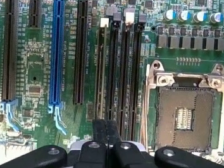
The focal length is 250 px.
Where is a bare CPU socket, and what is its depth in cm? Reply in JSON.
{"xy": [185, 114], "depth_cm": 21.9}
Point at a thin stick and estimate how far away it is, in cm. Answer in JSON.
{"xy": [102, 72], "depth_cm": 21.7}
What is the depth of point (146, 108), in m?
0.210
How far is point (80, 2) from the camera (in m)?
0.207
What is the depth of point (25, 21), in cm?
21.6
